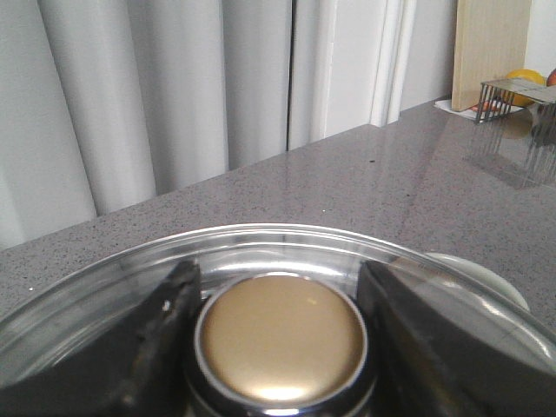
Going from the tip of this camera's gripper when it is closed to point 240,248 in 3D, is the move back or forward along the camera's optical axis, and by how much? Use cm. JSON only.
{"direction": "forward", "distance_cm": 10.8}

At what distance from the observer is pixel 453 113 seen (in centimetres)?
82.8

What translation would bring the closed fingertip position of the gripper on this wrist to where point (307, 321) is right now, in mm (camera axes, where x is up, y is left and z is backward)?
(8, -6, 33)

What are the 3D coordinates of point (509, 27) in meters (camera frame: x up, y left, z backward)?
(0.326, -0.459, -0.860)

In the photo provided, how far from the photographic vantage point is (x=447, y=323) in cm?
7.4

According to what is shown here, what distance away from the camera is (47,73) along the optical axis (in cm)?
39.7

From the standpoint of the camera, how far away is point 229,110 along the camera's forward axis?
58.7cm

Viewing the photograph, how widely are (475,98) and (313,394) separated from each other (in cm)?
89.6

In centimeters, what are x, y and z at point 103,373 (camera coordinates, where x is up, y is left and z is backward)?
(-2.5, 2.4, -6.0)

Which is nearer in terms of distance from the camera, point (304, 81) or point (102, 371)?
point (102, 371)

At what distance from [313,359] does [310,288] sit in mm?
22

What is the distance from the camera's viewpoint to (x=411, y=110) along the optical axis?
83.5 centimetres

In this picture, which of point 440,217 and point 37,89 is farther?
point 440,217

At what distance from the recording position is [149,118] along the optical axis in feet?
1.689

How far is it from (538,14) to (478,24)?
20.8 centimetres

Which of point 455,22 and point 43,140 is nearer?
point 43,140

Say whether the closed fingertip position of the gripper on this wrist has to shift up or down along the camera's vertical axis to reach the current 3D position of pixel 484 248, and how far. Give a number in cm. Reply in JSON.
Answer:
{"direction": "down", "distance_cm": 2.7}

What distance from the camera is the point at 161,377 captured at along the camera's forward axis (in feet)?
0.200

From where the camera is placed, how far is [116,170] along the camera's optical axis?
19.34 inches

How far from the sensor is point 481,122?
788 mm

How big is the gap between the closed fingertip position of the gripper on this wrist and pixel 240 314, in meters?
0.034

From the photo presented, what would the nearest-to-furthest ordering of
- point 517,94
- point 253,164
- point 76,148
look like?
point 76,148 < point 253,164 < point 517,94

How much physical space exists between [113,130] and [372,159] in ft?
1.185

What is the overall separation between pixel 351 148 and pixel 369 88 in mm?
133

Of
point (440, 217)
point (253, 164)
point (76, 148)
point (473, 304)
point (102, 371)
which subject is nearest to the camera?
point (102, 371)

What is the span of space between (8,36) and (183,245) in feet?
0.889

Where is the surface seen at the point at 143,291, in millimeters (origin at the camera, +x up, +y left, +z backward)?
(-47, 64, -204)
